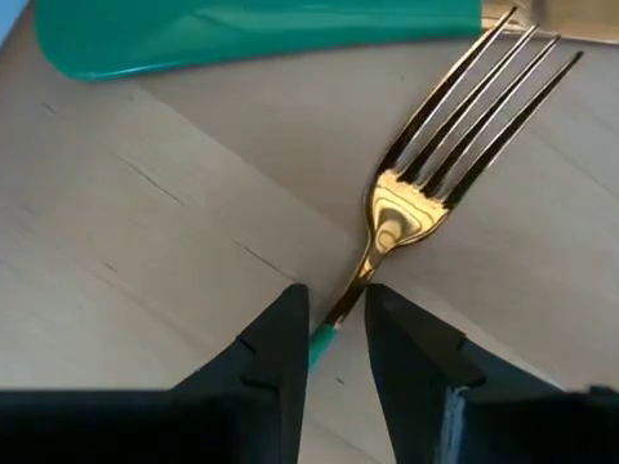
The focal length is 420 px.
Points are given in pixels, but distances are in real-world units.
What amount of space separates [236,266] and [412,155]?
0.049 meters

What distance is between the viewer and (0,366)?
10.3cm

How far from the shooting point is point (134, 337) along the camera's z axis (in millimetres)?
103

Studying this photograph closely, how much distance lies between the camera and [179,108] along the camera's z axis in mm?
94

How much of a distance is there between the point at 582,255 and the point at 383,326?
2.14 inches

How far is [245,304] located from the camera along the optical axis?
102 mm

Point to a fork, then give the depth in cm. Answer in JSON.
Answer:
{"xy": [458, 142], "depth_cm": 9.7}

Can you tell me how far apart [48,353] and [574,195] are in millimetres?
134

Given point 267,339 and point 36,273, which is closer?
point 267,339

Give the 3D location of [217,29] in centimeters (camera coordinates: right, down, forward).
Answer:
(-2.0, -4.4, 9.0)

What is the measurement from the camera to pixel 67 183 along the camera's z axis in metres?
0.096

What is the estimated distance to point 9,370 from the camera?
10.3 centimetres

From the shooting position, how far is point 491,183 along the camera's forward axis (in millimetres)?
99

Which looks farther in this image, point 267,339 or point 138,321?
point 138,321

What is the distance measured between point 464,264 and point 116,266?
3.31 inches

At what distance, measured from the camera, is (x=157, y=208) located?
0.097m

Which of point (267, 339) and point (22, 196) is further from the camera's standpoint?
point (22, 196)

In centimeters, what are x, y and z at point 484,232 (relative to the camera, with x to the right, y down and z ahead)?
(4.2, 0.0, 10.1)
